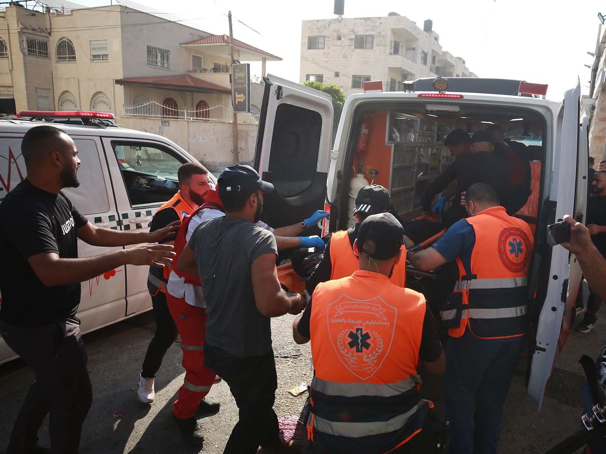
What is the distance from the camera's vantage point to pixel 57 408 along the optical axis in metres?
2.21

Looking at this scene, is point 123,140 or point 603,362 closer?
point 603,362

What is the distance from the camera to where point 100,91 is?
24.9 meters

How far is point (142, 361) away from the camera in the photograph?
359 cm

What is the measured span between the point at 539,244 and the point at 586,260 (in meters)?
0.70

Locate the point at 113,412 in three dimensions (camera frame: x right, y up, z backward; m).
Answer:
(-1.27, -1.28, -2.98)

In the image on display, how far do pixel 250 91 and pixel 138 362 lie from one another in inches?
841

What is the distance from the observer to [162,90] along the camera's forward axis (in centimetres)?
2533

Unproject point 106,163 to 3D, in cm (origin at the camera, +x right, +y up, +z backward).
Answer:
(-165, 55, -369)

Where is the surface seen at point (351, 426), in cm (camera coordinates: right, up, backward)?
(19, -75, -148)

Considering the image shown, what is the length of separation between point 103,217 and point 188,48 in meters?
26.3

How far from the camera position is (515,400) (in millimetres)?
2930

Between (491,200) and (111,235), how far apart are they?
2428 millimetres

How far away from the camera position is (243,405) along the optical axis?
2119 mm

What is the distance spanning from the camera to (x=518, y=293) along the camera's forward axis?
2.12m

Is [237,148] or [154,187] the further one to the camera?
[237,148]

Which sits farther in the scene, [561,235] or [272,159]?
[272,159]

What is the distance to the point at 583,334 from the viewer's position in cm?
392

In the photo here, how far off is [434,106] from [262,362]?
2.20 m

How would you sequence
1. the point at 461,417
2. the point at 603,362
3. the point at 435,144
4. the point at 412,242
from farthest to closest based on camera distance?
the point at 435,144
the point at 412,242
the point at 461,417
the point at 603,362

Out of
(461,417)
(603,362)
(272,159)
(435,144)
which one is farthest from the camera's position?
(435,144)

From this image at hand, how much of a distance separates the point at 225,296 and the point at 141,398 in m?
1.51

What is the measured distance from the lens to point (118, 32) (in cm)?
2360
